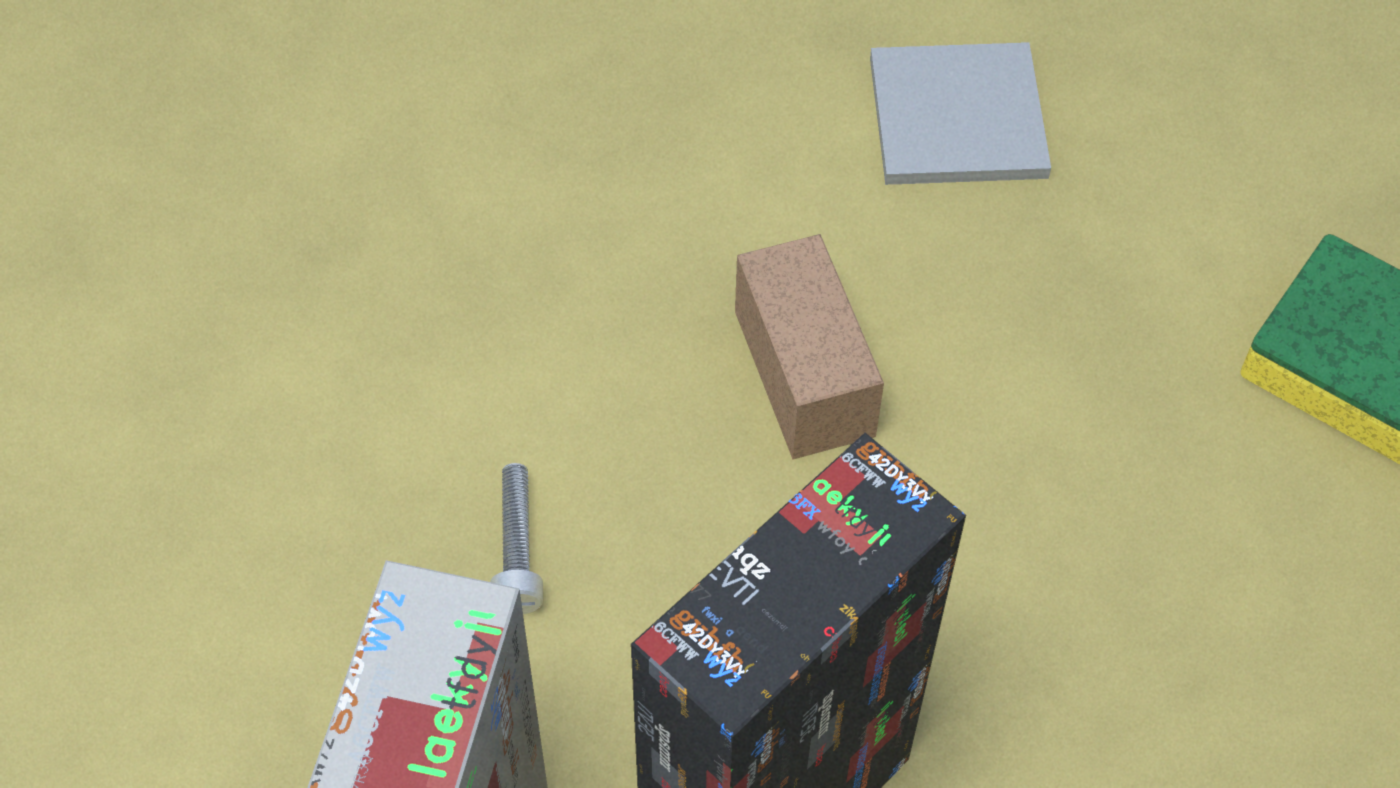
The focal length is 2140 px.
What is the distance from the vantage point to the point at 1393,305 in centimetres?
82.2

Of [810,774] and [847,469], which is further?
[810,774]

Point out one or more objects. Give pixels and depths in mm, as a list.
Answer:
- box (807, 346): 793 mm

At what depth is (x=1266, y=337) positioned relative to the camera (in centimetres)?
81.4

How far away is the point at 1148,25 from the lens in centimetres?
93.1

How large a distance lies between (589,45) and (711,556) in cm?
25.3

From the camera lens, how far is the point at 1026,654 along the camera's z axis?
0.771 metres

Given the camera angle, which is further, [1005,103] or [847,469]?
[1005,103]

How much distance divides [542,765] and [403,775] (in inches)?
5.47

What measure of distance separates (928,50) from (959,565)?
0.797ft

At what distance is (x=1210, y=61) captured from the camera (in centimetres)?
92.0

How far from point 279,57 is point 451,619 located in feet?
1.327

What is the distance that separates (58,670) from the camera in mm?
765

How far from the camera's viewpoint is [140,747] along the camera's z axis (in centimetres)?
75.0

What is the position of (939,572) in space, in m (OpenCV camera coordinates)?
(0.069, 0.051, 0.616)

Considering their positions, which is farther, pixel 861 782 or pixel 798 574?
pixel 861 782

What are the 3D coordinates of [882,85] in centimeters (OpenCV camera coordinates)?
(7.7, -13.0, 90.2)

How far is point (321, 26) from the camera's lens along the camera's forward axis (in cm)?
92.7
